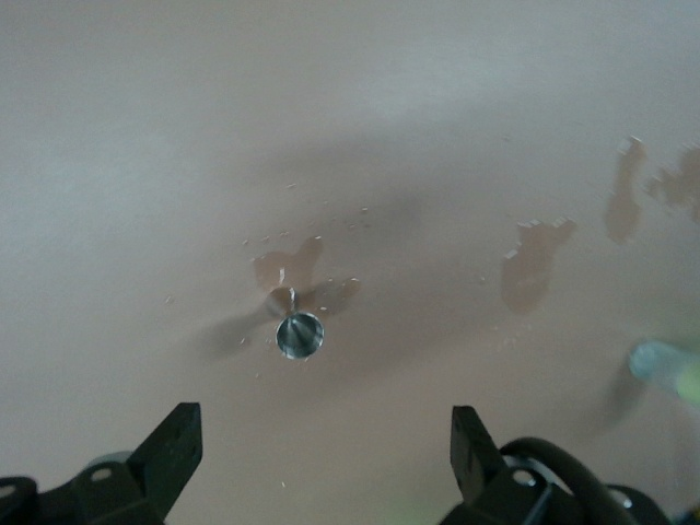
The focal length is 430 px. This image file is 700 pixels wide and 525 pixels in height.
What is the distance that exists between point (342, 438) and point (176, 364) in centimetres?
24.8

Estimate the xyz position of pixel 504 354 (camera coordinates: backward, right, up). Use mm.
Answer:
(-652, 234, -135)

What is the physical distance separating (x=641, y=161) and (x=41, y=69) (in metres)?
0.794

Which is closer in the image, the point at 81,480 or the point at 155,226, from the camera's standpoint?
the point at 81,480

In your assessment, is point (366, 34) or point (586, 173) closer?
point (366, 34)

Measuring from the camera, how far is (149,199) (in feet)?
1.501

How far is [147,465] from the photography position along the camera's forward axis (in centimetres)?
11.5

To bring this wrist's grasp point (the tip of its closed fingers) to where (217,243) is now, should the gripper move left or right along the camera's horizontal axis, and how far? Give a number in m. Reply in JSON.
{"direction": "left", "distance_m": 0.147}

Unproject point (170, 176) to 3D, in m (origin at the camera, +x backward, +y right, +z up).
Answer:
(-0.460, -0.199, 0.099)

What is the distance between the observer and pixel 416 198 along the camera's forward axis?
21.80 inches

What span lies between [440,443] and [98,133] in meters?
0.607

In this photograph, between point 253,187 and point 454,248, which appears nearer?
point 253,187

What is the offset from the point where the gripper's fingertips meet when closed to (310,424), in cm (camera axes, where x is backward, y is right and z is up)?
(-40.9, -4.8, -15.2)

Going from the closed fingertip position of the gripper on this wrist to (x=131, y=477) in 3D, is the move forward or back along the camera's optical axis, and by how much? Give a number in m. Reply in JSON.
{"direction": "back", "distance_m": 0.059}

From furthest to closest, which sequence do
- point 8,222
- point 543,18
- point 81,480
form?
point 543,18, point 8,222, point 81,480

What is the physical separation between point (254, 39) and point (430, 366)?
0.475m

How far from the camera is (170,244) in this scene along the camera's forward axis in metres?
0.474

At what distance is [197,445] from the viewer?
151mm

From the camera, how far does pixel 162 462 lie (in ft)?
0.397

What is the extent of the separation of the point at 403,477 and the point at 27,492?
62.3 cm

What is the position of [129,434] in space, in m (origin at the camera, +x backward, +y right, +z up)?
(-0.503, -0.267, -0.200)

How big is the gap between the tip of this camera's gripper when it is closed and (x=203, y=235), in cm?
37.0

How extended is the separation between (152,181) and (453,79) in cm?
38.2

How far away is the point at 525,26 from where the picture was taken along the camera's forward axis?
0.551 m

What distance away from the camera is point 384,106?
20.30 inches

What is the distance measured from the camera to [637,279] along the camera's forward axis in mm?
707

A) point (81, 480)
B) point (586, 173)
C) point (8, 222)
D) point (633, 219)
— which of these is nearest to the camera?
point (81, 480)
